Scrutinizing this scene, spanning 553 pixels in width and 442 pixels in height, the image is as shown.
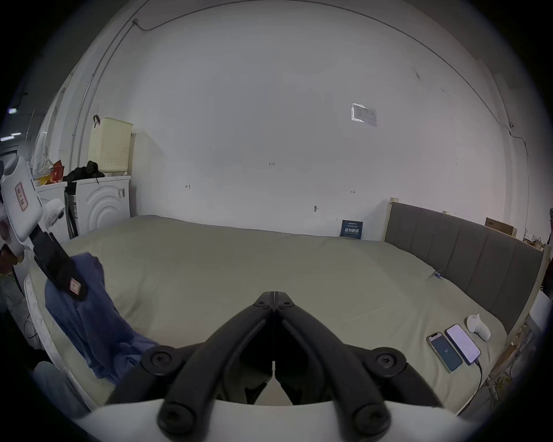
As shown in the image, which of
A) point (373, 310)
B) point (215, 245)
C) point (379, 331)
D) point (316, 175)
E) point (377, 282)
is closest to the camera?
point (379, 331)

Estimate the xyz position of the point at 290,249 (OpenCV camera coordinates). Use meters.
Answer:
(0.068, 0.144, 0.813)

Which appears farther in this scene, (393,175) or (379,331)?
(393,175)

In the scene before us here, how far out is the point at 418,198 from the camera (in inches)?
42.88

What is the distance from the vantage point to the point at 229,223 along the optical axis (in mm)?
1183

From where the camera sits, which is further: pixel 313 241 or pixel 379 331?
pixel 313 241

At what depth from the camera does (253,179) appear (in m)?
1.117

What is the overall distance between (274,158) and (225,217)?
1.808ft

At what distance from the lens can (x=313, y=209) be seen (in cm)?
114.8

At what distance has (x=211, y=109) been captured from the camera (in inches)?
39.61

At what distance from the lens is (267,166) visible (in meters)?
1.095

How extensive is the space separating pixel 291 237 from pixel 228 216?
488 millimetres

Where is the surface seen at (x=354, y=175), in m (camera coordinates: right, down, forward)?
(0.577, -0.337, 1.086)

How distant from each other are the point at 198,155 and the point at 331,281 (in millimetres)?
1194

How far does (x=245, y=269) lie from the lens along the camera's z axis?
578mm

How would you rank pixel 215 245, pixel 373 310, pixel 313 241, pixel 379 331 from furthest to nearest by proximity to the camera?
pixel 313 241
pixel 215 245
pixel 373 310
pixel 379 331

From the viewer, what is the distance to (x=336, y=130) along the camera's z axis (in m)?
1.022

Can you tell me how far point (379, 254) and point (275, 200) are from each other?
755 millimetres

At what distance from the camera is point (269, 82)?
949 millimetres

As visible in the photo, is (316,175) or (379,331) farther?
(316,175)

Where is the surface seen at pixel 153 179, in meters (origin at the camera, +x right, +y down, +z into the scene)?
(-1.074, -0.363, 1.131)

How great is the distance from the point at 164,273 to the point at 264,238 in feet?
1.968

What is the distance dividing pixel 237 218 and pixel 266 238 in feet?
1.090
